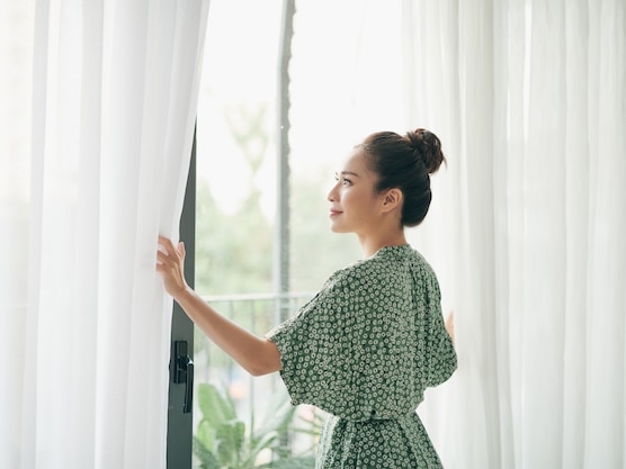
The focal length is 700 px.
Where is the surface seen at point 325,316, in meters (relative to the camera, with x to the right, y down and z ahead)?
(0.03, 0.18, 1.56)

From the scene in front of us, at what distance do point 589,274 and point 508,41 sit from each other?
752 mm

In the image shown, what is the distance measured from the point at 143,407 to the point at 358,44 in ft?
4.31

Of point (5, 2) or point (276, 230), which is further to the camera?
point (276, 230)

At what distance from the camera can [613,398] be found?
2169 millimetres

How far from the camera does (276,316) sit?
229cm

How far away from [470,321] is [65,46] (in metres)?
1.31

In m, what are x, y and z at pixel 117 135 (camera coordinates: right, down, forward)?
(-0.42, -0.21, 1.50)

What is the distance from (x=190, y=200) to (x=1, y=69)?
0.54 metres

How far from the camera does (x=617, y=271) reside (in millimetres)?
2148

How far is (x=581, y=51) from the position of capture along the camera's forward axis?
6.91 ft

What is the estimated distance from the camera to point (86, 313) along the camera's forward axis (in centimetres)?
146

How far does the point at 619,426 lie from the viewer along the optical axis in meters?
2.17

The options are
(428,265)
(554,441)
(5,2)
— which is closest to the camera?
(5,2)

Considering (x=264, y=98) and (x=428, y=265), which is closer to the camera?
(x=428, y=265)

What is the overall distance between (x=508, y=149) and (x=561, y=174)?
179 mm

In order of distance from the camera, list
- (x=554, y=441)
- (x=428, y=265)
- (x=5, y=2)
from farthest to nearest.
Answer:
(x=554, y=441) → (x=428, y=265) → (x=5, y=2)

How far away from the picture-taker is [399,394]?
5.28 ft

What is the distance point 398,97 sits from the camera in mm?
2133

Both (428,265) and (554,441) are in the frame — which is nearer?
(428,265)

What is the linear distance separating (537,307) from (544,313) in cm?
3

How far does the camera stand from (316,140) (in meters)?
2.30

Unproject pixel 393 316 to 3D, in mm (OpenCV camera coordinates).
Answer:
(186, 190, 1613)
